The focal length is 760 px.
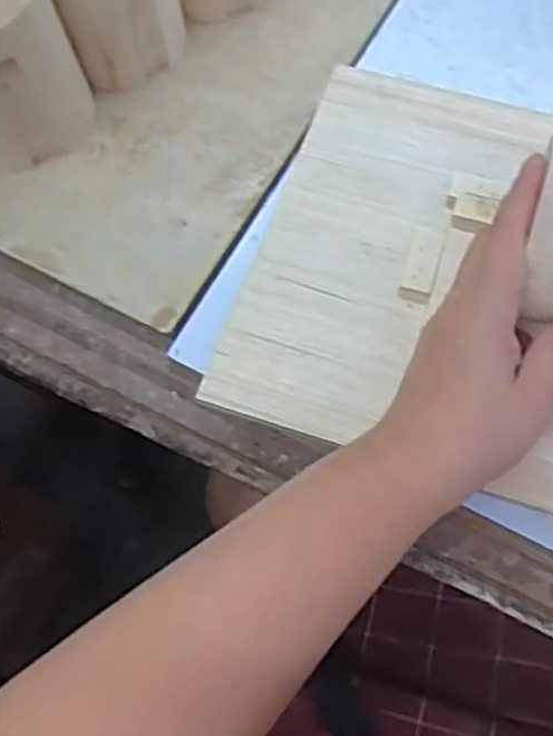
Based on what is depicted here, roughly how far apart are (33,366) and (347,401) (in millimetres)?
197

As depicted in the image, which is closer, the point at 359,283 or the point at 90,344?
the point at 359,283

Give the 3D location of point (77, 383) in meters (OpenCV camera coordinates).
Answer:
(-0.113, 0.008, 0.446)

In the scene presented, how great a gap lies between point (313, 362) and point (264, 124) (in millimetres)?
166

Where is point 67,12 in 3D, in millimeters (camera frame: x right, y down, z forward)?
(-111, -191, 404)

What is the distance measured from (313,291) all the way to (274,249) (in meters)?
0.03

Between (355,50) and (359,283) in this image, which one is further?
(355,50)

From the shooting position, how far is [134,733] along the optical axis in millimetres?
259

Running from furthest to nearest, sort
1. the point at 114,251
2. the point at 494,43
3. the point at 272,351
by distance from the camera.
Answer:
the point at 494,43
the point at 114,251
the point at 272,351

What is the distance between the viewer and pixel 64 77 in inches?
16.49

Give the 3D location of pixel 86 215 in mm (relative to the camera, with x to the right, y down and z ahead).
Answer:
(-106, -87, 431)

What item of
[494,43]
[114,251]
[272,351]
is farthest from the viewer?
[494,43]

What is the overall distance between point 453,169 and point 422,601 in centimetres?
26.5

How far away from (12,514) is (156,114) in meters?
0.63

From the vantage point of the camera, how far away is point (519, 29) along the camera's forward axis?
46.6cm

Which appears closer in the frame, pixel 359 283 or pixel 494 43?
pixel 359 283

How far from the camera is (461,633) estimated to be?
0.47 metres

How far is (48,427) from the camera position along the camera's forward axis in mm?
1011

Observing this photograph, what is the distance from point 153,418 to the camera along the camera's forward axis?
435 mm

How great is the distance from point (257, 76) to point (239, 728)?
1.172 feet

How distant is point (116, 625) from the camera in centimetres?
28.0

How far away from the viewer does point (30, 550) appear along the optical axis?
0.88 meters

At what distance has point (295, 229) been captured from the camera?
1.271 feet
